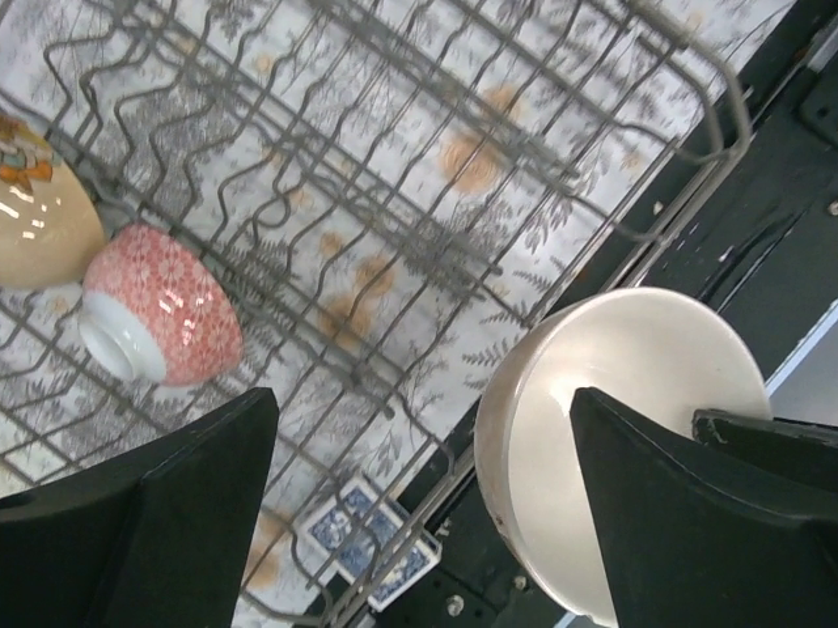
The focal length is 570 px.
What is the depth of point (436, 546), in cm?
43.4
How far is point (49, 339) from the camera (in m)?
0.438
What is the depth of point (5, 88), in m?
0.411
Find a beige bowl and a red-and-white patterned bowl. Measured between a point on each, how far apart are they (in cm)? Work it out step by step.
Beige bowl: at (11, 223), depth ≈ 32.9 cm
Red-and-white patterned bowl: at (157, 319), depth ≈ 33.0 cm
Gap in the image plane ≈ 10.4 cm
Depth gap = 33.0 - 32.9 = 0.1 cm
Total distance = √(gap in the image plane² + depth gap²) = √(10.4² + 0.1²) = 10.4 cm
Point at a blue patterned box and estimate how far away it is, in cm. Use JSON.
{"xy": [327, 526], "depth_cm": 42.4}
